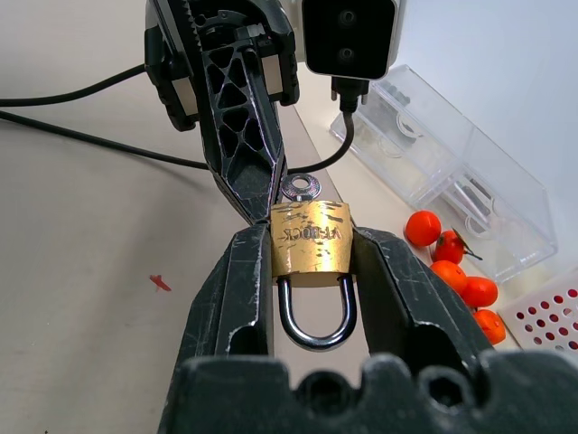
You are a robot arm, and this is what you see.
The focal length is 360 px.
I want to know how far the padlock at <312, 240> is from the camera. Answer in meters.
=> 0.099 m.
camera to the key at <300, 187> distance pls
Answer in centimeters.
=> 11.6 cm.
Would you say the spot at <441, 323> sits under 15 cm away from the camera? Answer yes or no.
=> Yes.
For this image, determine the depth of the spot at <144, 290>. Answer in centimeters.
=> 22.3 cm.
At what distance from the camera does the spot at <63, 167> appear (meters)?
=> 0.244 m.
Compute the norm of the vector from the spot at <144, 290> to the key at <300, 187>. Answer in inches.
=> 6.0 in.
